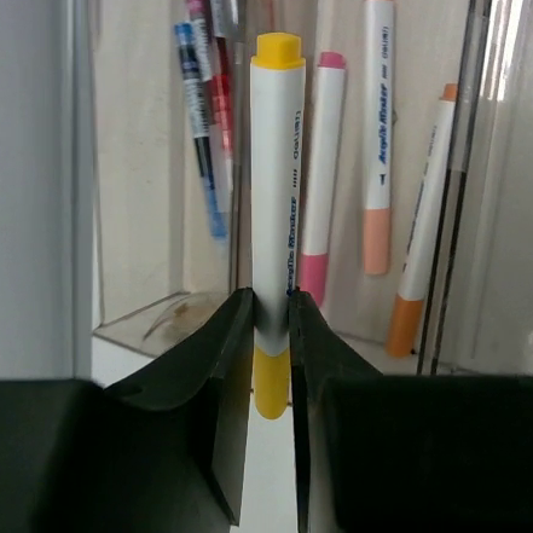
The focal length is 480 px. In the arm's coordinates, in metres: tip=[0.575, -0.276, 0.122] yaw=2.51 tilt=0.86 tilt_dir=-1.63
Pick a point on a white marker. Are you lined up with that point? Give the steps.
White marker: at (378, 0)
Spot straight below the gripper: (373, 254)
Gap right in the picture: about 0.003 m
Gap up in the picture: about 0.109 m
Picture right, in the arm's axes = (cos(yaw), sin(yaw)) = (cos(2.51), sin(2.51)) = (-0.807, 0.590)
Picture up, in the arm's axes = (-sin(yaw), cos(yaw)) = (-0.590, -0.807)
Move = gap right * picture right + gap up * picture up = 0.003 * (-0.807, 0.590) + 0.109 * (-0.590, -0.807) = (-0.067, -0.086) m
New position = tip + move = (0.575, -0.276) + (-0.067, -0.086) = (0.508, -0.362) m
Distance to move = sqrt((-0.067)^2 + (-0.086)^2) = 0.109 m
Lined up (within 0.02 m)? 0.109 >= 0.02, so no
